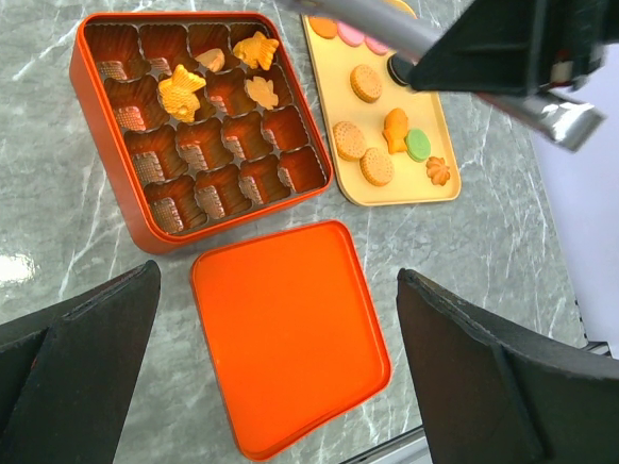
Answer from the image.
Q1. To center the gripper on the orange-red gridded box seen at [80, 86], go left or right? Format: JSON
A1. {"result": "left"}

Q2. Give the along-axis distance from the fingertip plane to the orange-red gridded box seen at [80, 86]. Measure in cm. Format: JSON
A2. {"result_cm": 21}

